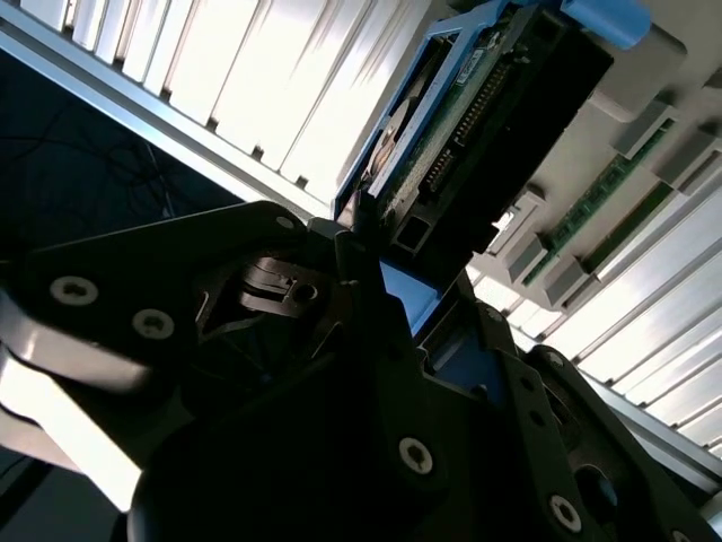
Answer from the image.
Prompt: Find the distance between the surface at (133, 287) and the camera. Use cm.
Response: 7.4

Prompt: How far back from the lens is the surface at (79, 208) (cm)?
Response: 133.9

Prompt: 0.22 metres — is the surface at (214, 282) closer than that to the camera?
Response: Yes.

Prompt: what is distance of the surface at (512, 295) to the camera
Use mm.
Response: 366

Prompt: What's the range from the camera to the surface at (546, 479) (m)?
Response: 0.072

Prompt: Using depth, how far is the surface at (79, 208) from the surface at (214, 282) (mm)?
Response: 1501

